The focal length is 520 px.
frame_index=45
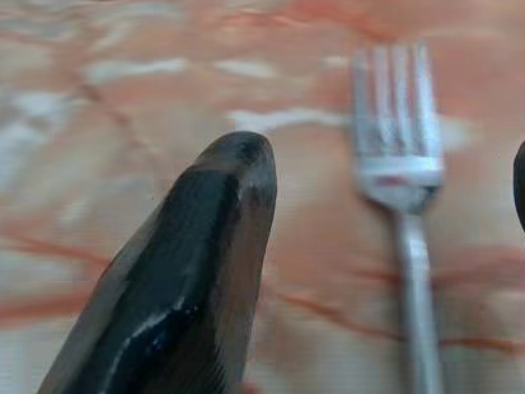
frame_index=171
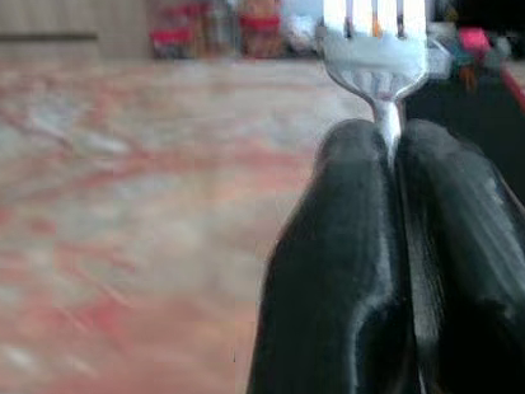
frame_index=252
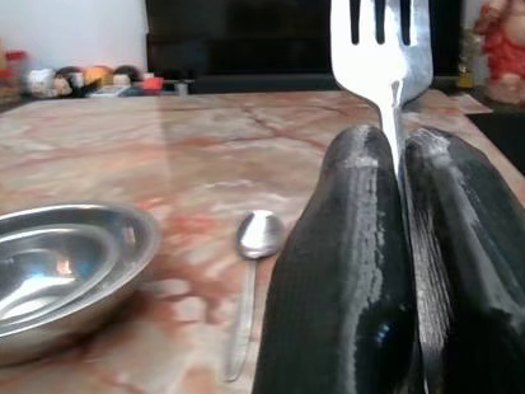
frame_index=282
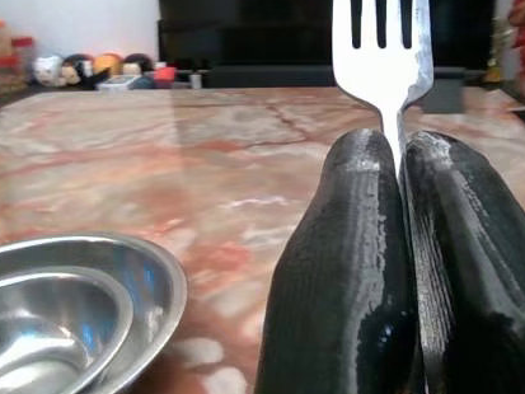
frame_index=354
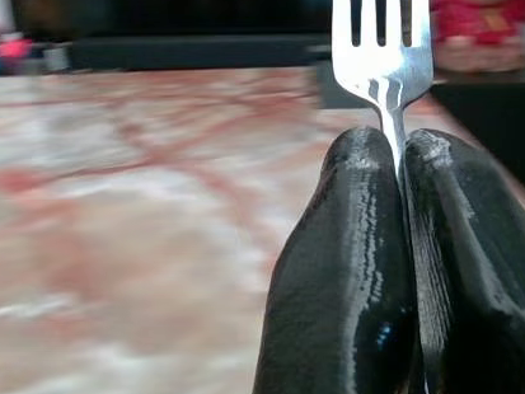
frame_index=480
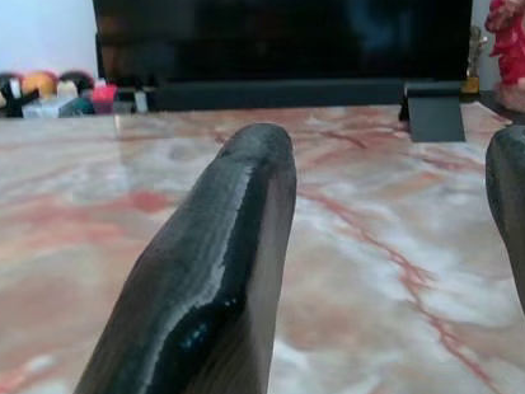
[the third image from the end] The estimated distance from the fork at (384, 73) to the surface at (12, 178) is 54.9 centimetres.
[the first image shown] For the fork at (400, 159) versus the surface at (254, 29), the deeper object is the surface at (254, 29).
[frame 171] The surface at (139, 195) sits 46.1 centimetres from the camera.
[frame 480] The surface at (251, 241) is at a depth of 6.3 centimetres.
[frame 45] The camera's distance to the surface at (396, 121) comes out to 14.8 centimetres.
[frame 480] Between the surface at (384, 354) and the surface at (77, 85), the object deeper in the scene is the surface at (77, 85).
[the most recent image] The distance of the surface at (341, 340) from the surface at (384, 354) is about 2.4 centimetres.
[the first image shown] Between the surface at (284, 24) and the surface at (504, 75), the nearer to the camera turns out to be the surface at (504, 75).
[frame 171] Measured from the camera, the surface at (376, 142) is 8.4 centimetres away.
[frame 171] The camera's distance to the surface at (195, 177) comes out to 48.7 centimetres.
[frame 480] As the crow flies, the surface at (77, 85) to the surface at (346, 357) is 160.1 centimetres.
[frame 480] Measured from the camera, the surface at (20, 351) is 28.2 centimetres away.
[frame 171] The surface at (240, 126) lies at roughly 61.9 centimetres from the camera.
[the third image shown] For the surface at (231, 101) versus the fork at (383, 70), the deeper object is the surface at (231, 101).
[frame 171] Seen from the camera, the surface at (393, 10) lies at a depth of 11.3 centimetres.
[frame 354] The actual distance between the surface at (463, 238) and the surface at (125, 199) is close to 34.9 centimetres.
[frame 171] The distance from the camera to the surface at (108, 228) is 41.1 centimetres.
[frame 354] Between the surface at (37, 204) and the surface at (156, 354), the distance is 19.9 centimetres.
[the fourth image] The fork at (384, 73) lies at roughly 11.4 centimetres from the camera.
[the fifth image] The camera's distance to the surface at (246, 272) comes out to 29.9 centimetres.
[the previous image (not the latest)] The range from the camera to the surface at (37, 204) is 39.3 centimetres.
